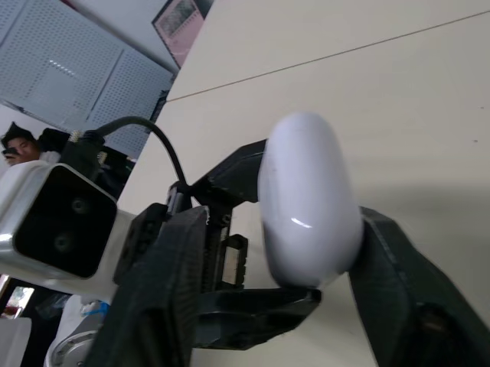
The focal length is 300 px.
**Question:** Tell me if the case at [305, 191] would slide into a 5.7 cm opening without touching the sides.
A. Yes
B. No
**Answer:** A

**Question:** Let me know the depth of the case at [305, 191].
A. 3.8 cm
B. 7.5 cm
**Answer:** B

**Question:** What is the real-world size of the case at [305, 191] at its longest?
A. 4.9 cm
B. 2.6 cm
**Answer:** A

